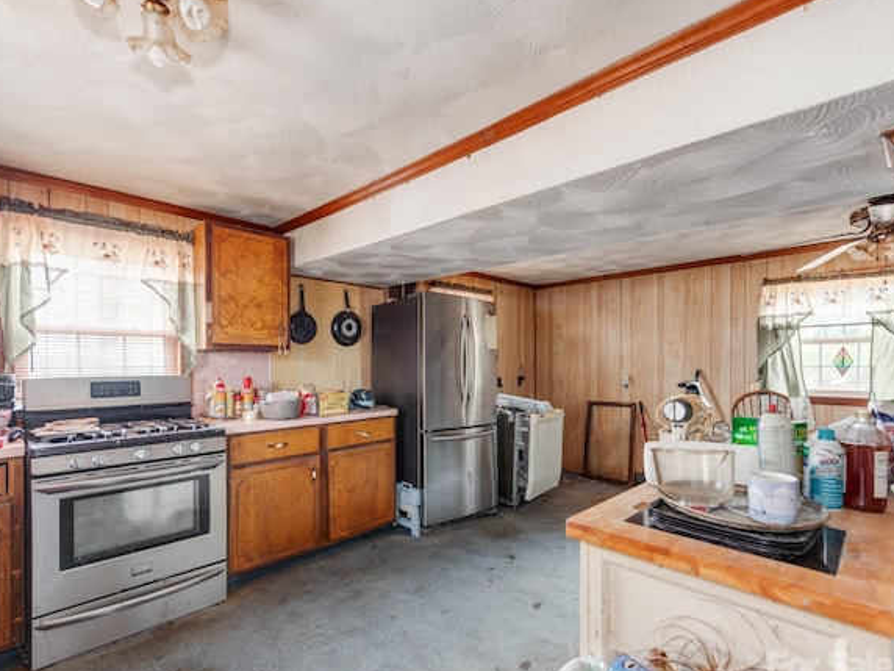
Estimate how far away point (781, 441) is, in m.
1.37
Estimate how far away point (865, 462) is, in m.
1.31
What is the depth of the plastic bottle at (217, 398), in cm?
291.8
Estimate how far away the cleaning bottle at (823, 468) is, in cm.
130.3
